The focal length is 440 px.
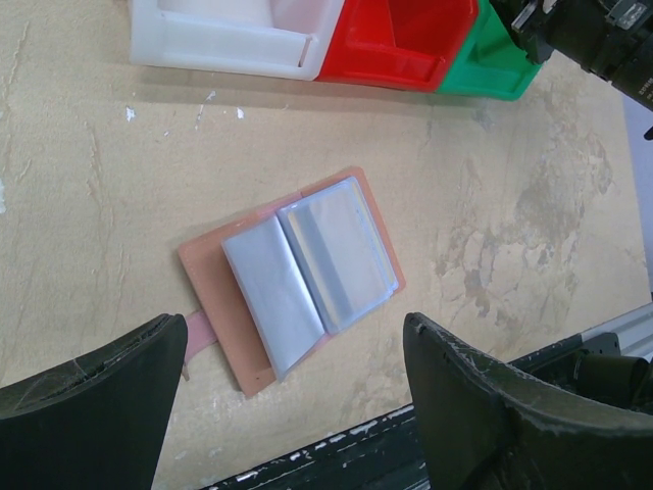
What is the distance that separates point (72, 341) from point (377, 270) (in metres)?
0.202

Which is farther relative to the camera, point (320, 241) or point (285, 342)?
point (320, 241)

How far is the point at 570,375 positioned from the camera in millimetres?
473

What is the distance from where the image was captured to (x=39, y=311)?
8.55 inches

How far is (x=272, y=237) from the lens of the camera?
0.921ft

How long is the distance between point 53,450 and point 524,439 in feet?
0.247

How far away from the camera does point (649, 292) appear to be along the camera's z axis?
0.639 m

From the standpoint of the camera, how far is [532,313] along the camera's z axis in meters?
0.464

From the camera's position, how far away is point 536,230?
0.484 metres

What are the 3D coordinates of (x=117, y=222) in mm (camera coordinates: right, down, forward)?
(-117, -13, 243)

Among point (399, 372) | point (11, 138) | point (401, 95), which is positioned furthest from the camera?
point (401, 95)

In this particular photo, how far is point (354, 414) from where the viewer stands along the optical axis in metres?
0.323

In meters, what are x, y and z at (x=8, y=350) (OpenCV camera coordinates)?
(-0.156, 0.052, 0.208)

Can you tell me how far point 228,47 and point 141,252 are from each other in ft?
0.420

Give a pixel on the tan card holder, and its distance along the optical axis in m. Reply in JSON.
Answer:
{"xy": [305, 271], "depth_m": 0.295}

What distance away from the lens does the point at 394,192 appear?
0.366 metres

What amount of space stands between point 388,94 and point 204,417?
0.287 metres

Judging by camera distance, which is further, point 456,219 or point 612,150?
point 612,150
